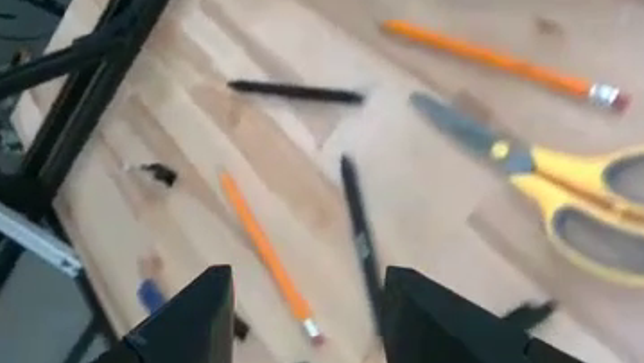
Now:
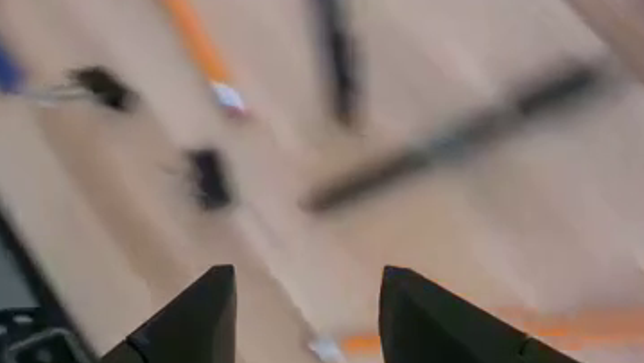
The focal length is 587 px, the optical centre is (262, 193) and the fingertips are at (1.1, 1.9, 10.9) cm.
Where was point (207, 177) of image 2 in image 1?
out of view
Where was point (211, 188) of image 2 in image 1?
out of view
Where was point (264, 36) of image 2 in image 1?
[332, 288]
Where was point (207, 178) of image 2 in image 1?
out of view
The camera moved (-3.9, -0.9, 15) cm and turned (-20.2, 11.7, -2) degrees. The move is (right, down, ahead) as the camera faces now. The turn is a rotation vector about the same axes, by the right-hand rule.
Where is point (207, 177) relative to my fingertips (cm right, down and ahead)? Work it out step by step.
Same point in image 1: out of view, so can't triangulate
Depth ≈ 30.1 cm
Right of the camera = (x - centre x) × depth / focal length = (207 - 262) × 30.1 / 587 = -2.8 cm
Down from the camera = (y - centre y) × depth / focal length = (177 - 193) × 30.1 / 587 = -0.8 cm
From the fingertips = (right, down, depth) - fingertips = (-2.8, -0.8, 30.1) - (1.1, 1.9, 10.9) = (-3.9, -2.7, 19.2) cm
Is that point where the fingertips would close? no
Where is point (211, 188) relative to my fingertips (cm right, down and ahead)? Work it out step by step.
Same point in image 1: out of view, so can't triangulate
Depth ≈ 30.1 cm
Right of the camera = (x - centre x) × depth / focal length = (211 - 262) × 30.1 / 587 = -2.6 cm
Down from the camera = (y - centre y) × depth / focal length = (188 - 193) × 30.1 / 587 = -0.3 cm
From the fingertips = (right, down, depth) - fingertips = (-2.6, -0.3, 30.1) - (1.1, 1.9, 10.9) = (-3.7, -2.2, 19.2) cm
Is that point where the fingertips would close? no
